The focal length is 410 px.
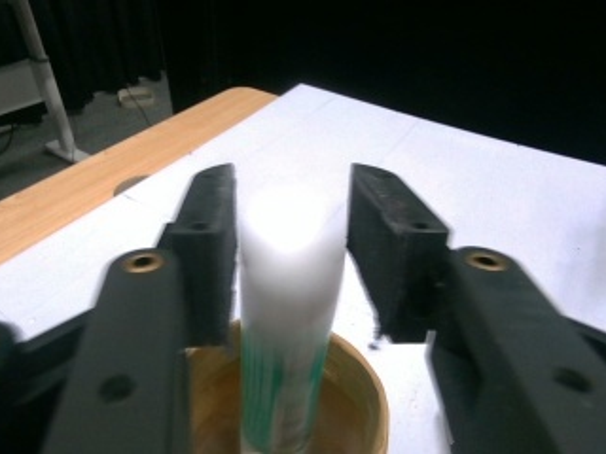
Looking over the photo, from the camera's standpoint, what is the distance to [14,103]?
1.397 meters

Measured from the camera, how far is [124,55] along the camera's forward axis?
203.2 cm

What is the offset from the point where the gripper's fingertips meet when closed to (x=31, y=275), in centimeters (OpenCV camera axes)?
(-16.7, 3.5, 13.7)

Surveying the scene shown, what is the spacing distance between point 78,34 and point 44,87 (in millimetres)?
528

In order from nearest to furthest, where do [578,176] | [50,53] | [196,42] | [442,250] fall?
[442,250] < [578,176] < [196,42] < [50,53]

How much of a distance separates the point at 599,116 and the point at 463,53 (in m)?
0.204

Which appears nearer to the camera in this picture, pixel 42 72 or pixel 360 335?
pixel 360 335

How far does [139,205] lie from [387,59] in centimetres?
58.2

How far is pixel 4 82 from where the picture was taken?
1.345m

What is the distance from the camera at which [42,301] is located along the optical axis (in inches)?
9.08

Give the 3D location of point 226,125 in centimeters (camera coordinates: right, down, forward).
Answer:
(-8.6, -11.2, 45.2)

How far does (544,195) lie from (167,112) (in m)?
1.908

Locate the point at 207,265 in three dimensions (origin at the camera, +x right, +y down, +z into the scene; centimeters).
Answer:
(-1.8, 0.7, 7.8)

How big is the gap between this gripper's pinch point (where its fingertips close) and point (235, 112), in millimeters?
404

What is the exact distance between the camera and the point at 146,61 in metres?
2.186

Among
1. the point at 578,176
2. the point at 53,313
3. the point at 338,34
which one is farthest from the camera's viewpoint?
the point at 338,34

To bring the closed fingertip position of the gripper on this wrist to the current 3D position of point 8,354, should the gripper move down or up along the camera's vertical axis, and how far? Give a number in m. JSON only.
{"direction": "down", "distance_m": 0.022}

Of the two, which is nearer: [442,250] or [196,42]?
[442,250]

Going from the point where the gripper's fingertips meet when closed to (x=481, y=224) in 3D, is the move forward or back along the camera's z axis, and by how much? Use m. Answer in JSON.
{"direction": "forward", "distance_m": 0.212}

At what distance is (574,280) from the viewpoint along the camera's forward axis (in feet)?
0.917

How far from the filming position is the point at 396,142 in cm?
41.3

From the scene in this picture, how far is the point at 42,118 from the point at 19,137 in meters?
0.146

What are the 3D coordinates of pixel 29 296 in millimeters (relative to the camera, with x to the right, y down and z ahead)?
(-164, 42, 233)

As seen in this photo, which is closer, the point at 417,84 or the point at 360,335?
the point at 360,335

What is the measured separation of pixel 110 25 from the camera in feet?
6.229

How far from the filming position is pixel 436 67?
2.245 feet

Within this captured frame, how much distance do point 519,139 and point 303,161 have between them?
42.8 cm
